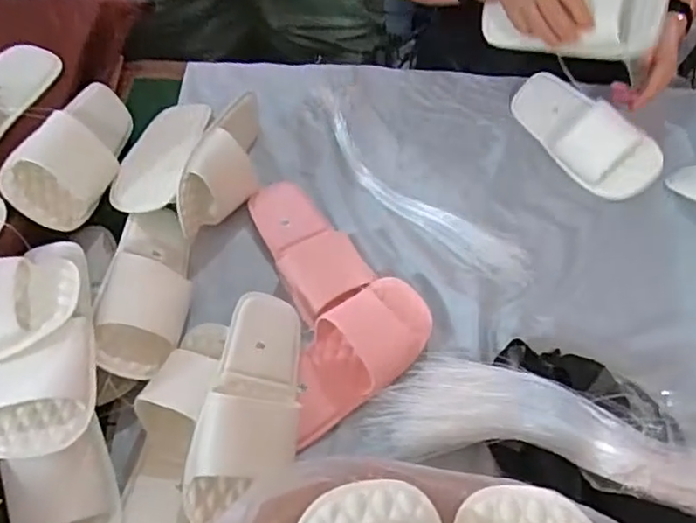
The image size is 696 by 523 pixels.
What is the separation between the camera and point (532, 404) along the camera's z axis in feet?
1.96

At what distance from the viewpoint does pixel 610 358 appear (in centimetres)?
71.9

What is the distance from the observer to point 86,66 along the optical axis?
790mm

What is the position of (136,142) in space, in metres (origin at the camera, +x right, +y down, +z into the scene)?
(-0.272, -0.153, 0.802)

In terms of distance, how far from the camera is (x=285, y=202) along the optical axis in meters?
0.77

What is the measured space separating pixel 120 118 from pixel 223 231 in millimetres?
216

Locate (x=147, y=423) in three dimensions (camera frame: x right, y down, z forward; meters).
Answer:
(-0.196, 0.159, 0.610)

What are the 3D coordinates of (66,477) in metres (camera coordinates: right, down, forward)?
(-0.242, 0.185, 0.537)

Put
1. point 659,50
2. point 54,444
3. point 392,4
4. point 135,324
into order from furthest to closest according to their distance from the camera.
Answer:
point 392,4 → point 659,50 → point 135,324 → point 54,444

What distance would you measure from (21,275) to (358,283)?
1.140ft

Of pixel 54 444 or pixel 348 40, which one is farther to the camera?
pixel 348 40

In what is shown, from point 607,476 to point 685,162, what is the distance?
0.56 m

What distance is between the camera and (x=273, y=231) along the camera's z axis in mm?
761

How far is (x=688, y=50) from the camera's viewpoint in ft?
7.20

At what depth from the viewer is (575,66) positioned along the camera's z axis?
0.80 meters

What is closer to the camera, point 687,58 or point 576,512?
point 576,512

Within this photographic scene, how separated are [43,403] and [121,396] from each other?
0.273 ft

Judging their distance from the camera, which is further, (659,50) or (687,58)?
(687,58)

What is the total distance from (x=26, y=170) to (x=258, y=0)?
1.04 m

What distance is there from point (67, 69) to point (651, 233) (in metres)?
0.77

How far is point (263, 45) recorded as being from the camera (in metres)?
1.60

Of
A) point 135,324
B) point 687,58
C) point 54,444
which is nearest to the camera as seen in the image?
point 54,444

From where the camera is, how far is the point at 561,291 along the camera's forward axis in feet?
2.46
